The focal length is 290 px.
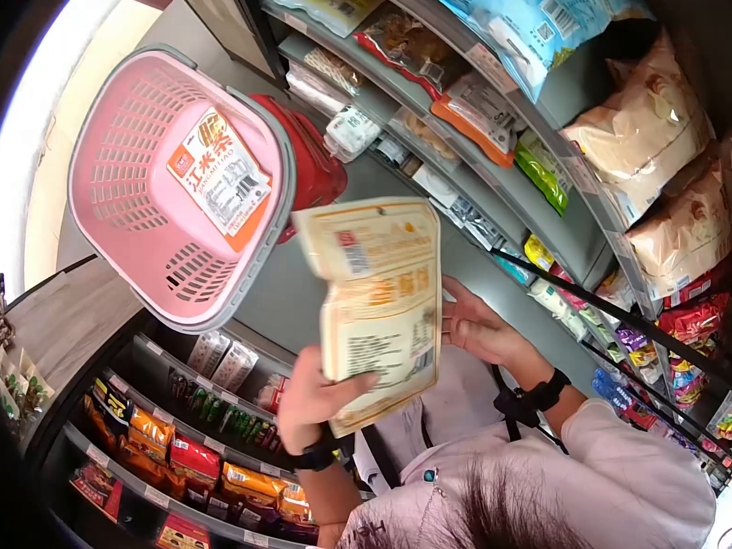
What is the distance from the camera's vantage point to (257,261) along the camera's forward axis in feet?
1.06

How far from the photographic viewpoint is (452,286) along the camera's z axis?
32.3 cm

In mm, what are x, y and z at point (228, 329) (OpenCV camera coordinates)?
(-524, 204, 979)

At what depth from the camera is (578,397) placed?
257 mm

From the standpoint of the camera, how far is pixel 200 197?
1.669 ft

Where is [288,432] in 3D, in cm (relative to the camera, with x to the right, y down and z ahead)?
(-8.5, 15.8, 25.2)

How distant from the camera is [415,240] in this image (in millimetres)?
269

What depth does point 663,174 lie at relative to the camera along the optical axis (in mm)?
156

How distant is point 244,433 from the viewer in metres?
0.79

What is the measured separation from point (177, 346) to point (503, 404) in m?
1.14

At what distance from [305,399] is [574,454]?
28.3 centimetres

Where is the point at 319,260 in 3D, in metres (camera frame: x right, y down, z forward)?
(-0.037, -0.011, 0.222)

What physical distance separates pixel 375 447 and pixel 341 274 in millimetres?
350

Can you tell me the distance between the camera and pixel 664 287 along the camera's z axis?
244 millimetres

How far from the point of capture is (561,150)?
22.0cm

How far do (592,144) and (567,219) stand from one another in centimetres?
37.7

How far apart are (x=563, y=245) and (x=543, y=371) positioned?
368 mm

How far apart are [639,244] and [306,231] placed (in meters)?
0.39
